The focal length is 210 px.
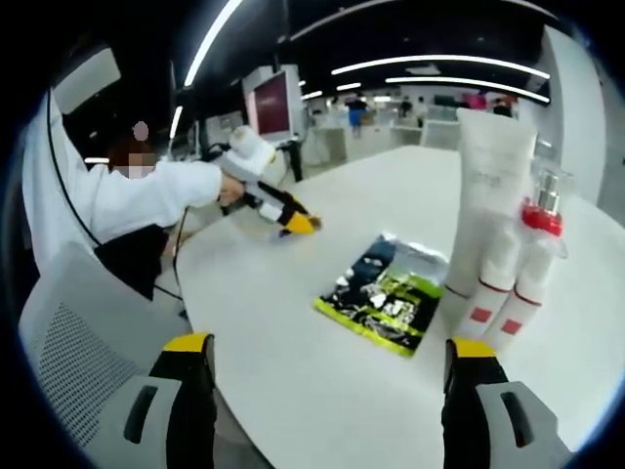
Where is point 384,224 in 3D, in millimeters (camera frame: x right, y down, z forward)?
(100, -34, 341)

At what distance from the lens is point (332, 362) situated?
163 millimetres

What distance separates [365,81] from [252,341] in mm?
5097

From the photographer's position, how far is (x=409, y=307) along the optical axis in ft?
0.641

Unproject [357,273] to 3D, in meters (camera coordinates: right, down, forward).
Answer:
(0.040, 0.035, 0.248)

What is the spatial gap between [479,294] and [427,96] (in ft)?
15.504

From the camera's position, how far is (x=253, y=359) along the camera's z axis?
0.172 m

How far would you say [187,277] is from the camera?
0.297 m

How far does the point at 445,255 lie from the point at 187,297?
382 mm

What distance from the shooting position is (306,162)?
11.685ft

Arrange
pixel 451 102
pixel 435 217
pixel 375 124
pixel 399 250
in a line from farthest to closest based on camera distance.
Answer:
pixel 451 102 > pixel 375 124 > pixel 435 217 > pixel 399 250

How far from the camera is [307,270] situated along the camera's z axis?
0.274 m

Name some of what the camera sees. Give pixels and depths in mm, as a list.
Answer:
- tall white tube (486,200): 109 mm

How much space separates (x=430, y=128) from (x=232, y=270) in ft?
5.636

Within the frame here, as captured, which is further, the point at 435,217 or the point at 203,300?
the point at 435,217

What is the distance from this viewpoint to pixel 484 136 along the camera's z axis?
0.091 m

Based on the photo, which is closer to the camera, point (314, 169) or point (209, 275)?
point (209, 275)

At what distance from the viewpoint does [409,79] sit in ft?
9.963
